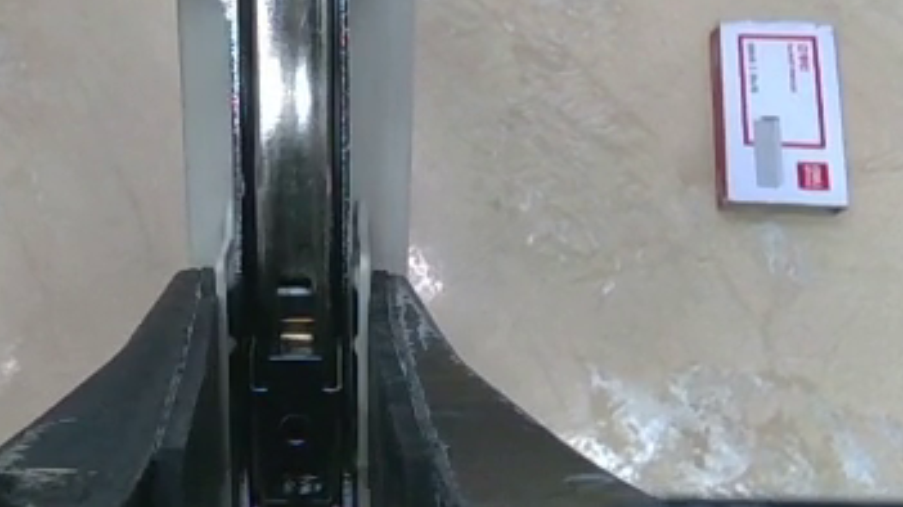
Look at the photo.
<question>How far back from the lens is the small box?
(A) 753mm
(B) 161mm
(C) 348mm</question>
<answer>(C) 348mm</answer>
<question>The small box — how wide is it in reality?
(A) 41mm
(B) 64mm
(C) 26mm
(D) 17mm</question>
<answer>(A) 41mm</answer>
